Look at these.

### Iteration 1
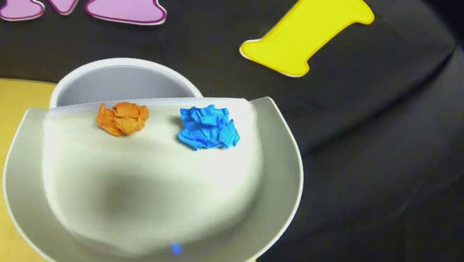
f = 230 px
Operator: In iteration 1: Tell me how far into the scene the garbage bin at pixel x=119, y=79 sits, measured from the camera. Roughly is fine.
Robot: I'd say 37 cm.

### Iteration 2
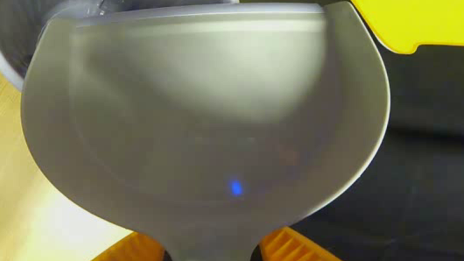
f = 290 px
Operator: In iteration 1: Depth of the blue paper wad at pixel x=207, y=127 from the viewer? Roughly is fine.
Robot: I'd estimate 18 cm.
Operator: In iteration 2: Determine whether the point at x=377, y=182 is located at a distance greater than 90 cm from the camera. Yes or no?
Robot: no
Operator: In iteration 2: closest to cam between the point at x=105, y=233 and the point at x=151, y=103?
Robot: The point at x=151, y=103 is nearer.
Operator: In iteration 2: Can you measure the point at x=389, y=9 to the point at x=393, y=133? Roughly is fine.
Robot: About 39 cm apart.
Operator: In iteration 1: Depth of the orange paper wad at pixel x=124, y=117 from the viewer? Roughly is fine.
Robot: Looks like 17 cm.
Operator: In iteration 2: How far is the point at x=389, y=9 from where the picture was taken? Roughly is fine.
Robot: Around 26 cm.
